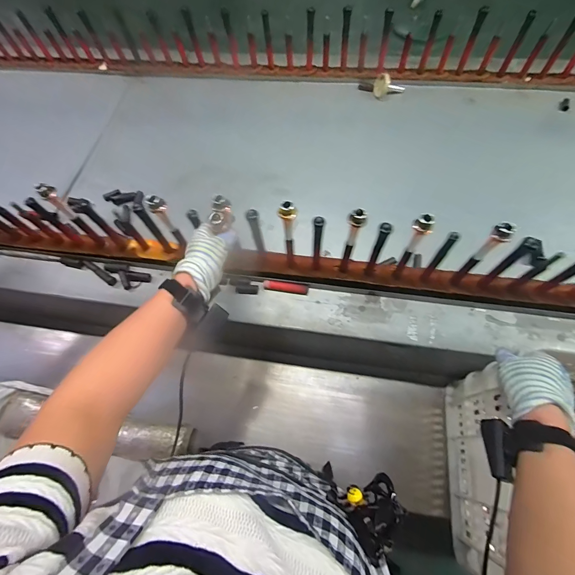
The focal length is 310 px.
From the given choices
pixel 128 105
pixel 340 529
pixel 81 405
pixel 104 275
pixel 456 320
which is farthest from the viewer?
pixel 128 105

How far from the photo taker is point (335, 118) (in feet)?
2.717

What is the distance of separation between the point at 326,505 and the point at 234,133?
78.3cm

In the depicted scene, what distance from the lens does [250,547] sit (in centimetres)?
22.7

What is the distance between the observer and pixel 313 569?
0.226m

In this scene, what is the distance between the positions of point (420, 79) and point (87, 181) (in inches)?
38.31

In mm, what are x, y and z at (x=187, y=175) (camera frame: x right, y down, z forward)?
(-248, -276, 771)

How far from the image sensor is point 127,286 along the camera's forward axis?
0.658 meters

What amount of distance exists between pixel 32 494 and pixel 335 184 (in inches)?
29.97

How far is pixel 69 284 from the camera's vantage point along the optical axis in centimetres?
69.5

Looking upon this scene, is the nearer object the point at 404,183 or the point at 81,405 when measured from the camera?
the point at 81,405

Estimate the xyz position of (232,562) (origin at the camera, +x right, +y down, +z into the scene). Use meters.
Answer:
(-0.038, 0.187, 0.212)

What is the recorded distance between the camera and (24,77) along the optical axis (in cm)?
106.3

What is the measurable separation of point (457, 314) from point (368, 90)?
0.703 m

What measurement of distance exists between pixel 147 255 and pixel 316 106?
0.582 meters

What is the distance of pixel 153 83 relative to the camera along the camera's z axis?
2.993ft

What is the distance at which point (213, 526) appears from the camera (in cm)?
23.1

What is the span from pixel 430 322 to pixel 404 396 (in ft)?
0.681

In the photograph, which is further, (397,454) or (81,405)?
(397,454)

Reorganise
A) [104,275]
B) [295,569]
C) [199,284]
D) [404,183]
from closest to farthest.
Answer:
[295,569] → [199,284] → [104,275] → [404,183]

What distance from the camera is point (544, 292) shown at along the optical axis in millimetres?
585

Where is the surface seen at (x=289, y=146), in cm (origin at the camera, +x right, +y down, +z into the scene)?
(0.4, -35.8, 79.2)

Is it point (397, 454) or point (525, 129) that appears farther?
point (525, 129)
